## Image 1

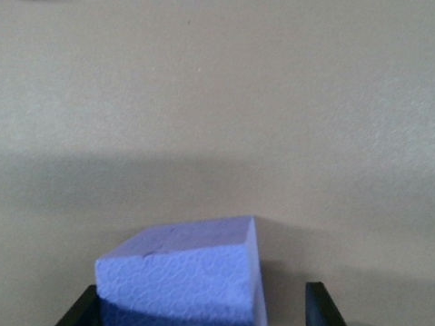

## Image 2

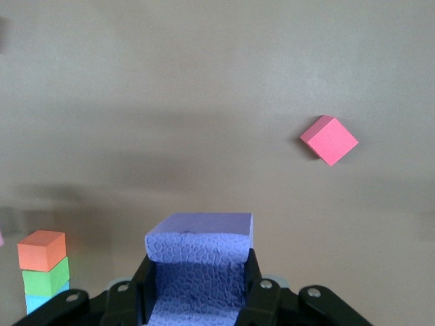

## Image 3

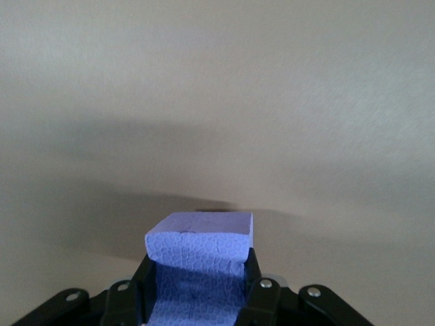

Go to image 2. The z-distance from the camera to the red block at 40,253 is 51.8 cm.
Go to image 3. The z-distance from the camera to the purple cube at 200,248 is 13.6 cm.
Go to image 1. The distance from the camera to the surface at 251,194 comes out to 18.5 cm.
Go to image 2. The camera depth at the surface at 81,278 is 61.0 cm.
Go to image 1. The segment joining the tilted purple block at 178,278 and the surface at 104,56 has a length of 12.9 cm.
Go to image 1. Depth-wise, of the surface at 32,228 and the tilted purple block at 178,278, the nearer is the tilted purple block at 178,278.
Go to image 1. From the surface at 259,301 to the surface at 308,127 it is 8.8 cm.
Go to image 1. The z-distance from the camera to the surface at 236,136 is 18.5 cm.
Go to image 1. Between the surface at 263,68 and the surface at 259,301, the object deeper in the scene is the surface at 263,68.
